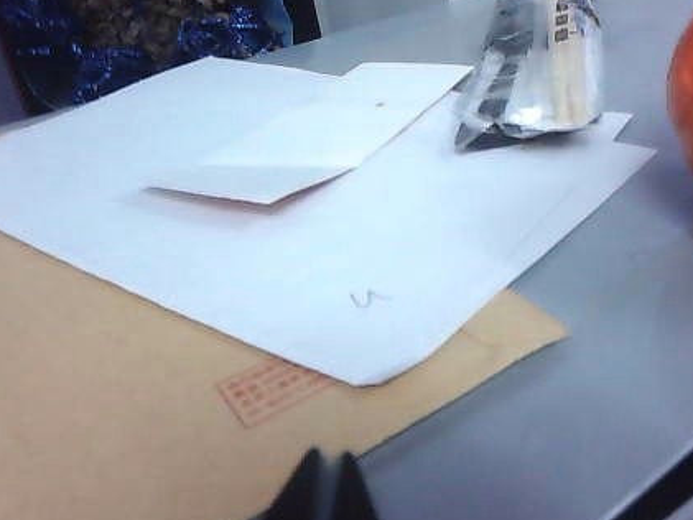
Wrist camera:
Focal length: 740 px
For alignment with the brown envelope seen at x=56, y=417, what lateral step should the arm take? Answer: Roughly 60 mm left for the brown envelope seen at x=56, y=417.
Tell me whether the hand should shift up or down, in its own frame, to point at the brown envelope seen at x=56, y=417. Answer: To aim directly at the brown envelope seen at x=56, y=417, the end effector must shift, in its own frame, down.
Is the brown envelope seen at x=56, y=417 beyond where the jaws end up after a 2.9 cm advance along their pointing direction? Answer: yes
